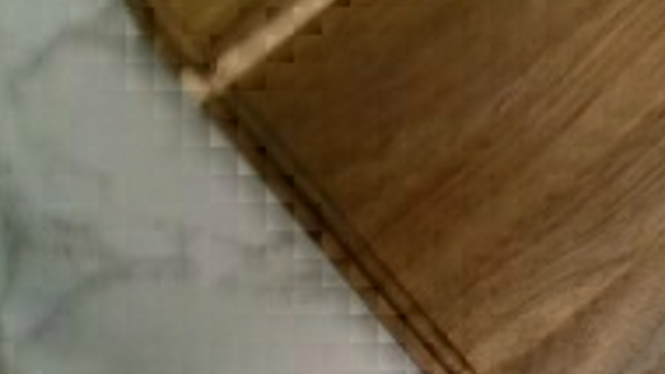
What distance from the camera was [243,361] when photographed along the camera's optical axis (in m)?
0.436

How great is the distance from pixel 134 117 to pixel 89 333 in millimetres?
90

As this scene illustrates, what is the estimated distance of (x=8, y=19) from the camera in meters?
0.478

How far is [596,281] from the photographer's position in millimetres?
403

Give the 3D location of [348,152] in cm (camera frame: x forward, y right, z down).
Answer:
(42.9, 0.6, -1.4)

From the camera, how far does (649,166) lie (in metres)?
0.407

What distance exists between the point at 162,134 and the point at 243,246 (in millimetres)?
57

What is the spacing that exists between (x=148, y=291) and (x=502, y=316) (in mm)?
143

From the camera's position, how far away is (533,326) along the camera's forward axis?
404mm

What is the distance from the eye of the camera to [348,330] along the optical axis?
1.411 ft

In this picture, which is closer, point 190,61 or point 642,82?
point 642,82

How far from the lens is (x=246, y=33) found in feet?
1.465

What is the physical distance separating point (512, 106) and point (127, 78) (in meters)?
0.159

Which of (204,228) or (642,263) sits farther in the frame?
(204,228)

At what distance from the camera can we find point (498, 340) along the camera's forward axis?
406 mm

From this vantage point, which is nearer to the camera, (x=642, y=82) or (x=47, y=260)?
(x=642, y=82)

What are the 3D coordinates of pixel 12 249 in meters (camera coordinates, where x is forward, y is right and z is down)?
(0.460, -0.128, 0.026)

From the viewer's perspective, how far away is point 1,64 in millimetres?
475

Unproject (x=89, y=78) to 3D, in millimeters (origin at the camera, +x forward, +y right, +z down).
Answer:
(467, -98, -44)

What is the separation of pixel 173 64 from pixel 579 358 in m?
0.199
